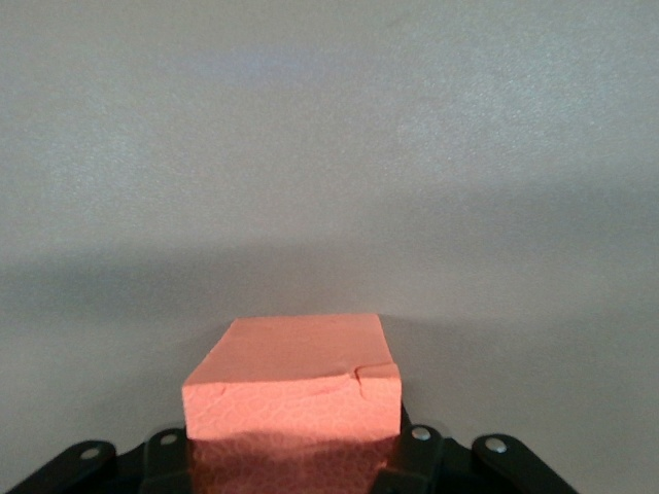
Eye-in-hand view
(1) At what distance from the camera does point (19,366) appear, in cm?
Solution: Close to 17.0 cm.
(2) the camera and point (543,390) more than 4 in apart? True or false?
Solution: True
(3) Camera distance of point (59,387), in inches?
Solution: Roughly 6.7 in from the viewpoint.
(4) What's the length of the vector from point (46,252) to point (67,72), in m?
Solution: My estimate is 0.072 m.
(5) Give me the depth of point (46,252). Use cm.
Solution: Approximately 16.3 cm.
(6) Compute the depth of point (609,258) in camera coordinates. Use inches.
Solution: Point (609,258) sits about 6.4 in away.
